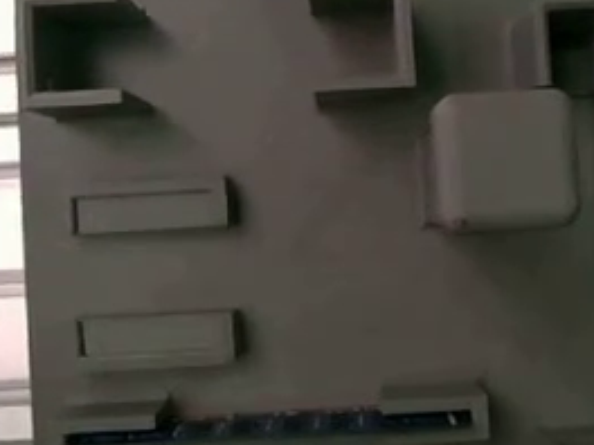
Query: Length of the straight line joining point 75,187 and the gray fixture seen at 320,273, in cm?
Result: 9.0 cm.
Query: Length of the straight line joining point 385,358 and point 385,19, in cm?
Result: 12.1 cm.
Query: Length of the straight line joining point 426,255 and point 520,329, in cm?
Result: 4.3 cm.
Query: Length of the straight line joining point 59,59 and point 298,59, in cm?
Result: 8.3 cm.
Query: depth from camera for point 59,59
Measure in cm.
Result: 31.1 cm.
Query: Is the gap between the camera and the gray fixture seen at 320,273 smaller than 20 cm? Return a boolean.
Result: False
